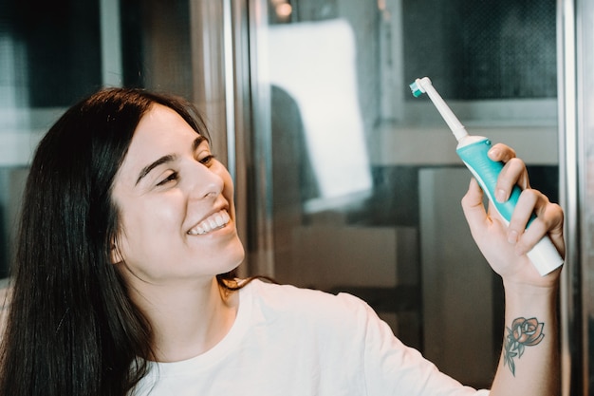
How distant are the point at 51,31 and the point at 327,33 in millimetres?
748

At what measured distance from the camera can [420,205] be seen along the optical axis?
6.59 ft

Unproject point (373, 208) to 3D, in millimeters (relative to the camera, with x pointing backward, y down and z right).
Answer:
(-2053, 27, 199)

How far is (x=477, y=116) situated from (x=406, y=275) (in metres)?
0.45

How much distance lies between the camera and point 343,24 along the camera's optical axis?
204 cm

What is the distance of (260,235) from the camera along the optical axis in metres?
2.17

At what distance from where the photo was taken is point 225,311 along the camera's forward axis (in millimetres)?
1357

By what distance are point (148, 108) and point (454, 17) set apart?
0.93m

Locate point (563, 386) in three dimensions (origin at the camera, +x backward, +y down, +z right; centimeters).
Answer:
(-190, 45, 64)

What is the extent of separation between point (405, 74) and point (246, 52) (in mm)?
452

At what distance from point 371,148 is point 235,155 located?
0.38 metres

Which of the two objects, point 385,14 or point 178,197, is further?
point 385,14

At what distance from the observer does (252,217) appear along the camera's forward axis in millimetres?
2174

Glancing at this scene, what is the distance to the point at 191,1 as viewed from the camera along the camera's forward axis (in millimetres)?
2162

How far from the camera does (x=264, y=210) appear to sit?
2.17 meters

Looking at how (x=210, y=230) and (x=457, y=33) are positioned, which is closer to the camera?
(x=210, y=230)

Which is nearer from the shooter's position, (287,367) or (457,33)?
(287,367)

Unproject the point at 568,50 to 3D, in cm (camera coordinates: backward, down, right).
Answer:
(-183, -34, 63)

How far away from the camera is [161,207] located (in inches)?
48.8

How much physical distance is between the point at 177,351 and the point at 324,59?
1014 millimetres

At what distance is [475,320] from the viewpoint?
2.01 meters
